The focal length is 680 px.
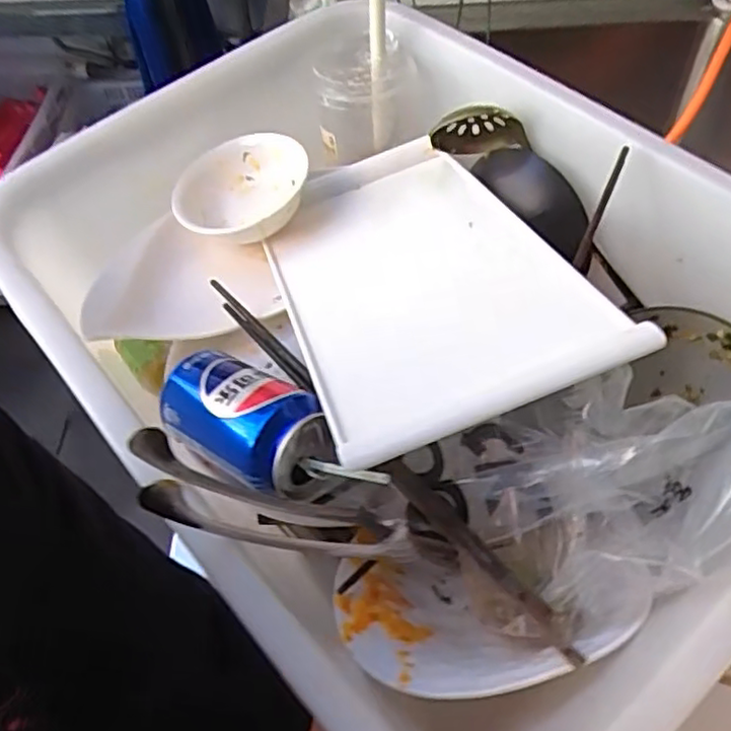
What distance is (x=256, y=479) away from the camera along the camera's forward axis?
1.273ft

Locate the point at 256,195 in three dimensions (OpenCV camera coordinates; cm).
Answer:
(-9.4, -14.6, 58.2)

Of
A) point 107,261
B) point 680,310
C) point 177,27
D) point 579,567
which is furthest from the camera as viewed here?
point 177,27

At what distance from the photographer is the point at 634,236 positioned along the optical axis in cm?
51.3

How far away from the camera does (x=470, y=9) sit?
91.3 centimetres

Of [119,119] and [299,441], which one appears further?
[119,119]

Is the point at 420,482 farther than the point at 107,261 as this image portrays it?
No

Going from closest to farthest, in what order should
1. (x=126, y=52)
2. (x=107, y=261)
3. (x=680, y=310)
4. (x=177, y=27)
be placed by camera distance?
(x=680, y=310) → (x=107, y=261) → (x=177, y=27) → (x=126, y=52)

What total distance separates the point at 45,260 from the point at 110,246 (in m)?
0.050

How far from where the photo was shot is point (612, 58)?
3.124 ft

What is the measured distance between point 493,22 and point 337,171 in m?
0.462

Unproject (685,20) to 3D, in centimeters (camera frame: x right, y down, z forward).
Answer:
(40.9, -44.1, 88.4)

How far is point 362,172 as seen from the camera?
59.0 cm

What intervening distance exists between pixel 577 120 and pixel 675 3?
53.0 centimetres

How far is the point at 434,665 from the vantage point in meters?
0.397

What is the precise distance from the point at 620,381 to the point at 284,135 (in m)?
0.340

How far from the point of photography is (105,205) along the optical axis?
0.528m

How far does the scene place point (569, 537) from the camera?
1.273 feet

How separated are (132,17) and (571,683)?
3.522 feet

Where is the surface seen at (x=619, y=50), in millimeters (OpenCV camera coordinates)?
(345, -428, 937)

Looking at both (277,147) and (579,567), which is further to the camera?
(277,147)

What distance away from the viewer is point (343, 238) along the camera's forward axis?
0.544 meters

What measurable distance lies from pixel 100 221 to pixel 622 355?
0.399m
